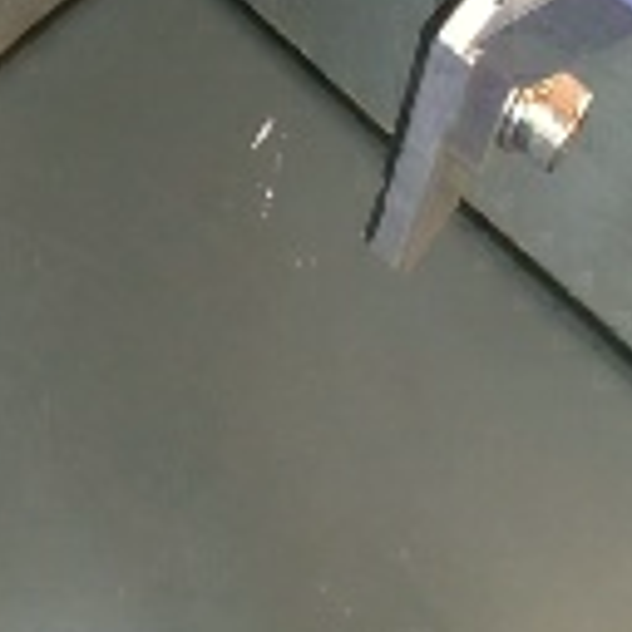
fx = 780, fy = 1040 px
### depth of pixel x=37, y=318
316 mm

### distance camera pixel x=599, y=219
347 mm

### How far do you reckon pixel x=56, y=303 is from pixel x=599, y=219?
231 mm

